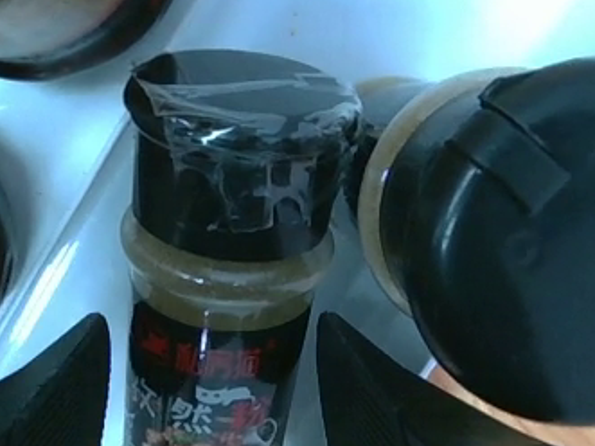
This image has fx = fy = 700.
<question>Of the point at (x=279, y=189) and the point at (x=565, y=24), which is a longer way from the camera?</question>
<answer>The point at (x=565, y=24) is the more distant one.</answer>
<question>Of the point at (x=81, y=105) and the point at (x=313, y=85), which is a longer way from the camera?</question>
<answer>The point at (x=81, y=105) is the more distant one.</answer>
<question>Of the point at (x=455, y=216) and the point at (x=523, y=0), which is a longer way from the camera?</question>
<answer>The point at (x=523, y=0) is the more distant one.</answer>
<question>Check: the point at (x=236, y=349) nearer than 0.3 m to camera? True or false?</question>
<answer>true</answer>
